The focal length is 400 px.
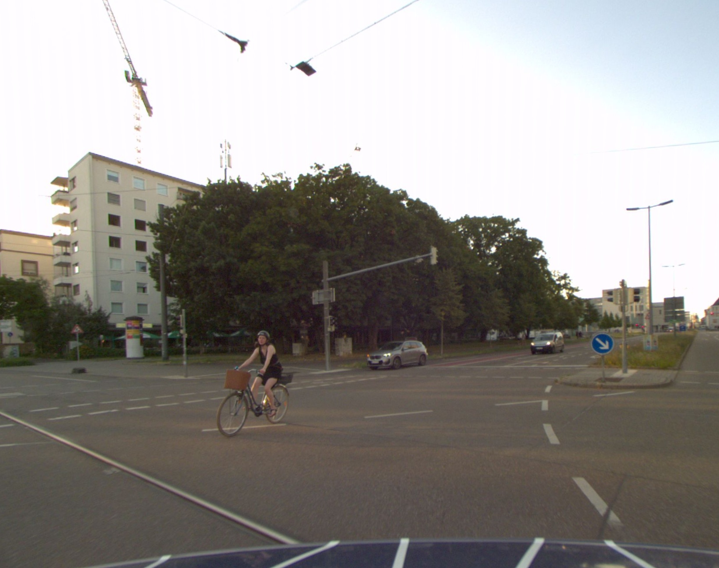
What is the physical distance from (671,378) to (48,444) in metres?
17.1

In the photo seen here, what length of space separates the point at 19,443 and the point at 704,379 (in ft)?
60.4

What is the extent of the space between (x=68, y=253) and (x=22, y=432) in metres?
59.4

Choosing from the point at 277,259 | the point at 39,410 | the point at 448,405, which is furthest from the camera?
the point at 277,259

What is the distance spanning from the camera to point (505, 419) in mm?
7234

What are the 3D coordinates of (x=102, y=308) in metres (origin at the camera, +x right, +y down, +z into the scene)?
(-30.80, 3.36, 52.80)

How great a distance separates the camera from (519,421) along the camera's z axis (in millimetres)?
7028

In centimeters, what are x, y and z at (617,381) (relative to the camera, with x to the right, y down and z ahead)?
(828, 306, 1150)

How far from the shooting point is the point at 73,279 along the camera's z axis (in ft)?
191

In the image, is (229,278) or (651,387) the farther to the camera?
(229,278)

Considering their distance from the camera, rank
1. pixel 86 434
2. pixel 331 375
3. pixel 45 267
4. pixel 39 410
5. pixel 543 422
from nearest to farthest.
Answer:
1. pixel 543 422
2. pixel 86 434
3. pixel 39 410
4. pixel 331 375
5. pixel 45 267

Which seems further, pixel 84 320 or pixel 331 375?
pixel 84 320

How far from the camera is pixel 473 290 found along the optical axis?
39310 millimetres

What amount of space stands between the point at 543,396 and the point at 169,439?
878 centimetres

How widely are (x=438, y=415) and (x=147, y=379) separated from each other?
1848cm

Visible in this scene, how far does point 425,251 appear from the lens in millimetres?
33978

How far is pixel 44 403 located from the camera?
12.5 metres

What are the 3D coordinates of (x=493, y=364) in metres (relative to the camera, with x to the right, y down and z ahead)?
(8.09, 4.74, 22.44)

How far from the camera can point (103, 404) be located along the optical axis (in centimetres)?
1188

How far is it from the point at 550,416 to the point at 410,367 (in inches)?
587

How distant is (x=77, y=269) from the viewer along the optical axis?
57808mm

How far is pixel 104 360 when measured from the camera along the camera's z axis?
128 feet

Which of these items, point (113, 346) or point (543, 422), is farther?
point (113, 346)
